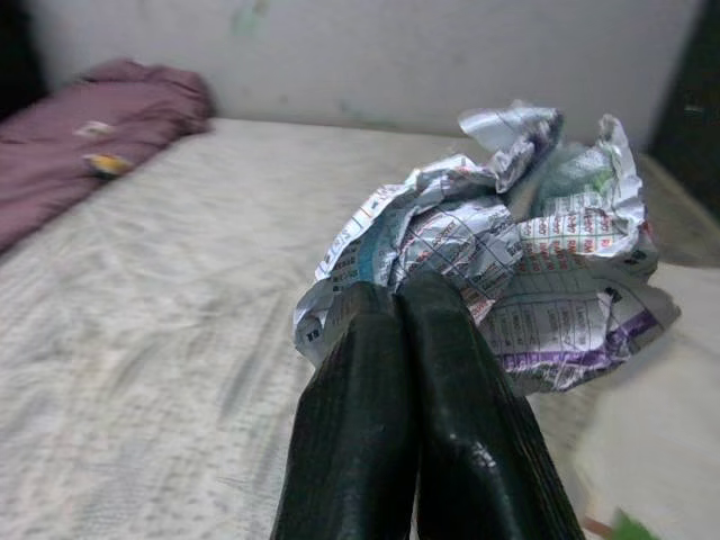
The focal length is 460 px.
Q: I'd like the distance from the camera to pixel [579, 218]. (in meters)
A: Estimated at 0.116 m.
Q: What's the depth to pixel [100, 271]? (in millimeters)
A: About 747 mm from the camera.
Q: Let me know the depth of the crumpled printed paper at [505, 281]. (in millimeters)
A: Approximately 113 mm.
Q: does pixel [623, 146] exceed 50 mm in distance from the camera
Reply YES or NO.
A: YES
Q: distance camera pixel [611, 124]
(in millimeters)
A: About 131 mm.
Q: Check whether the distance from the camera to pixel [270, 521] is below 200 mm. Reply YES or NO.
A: NO
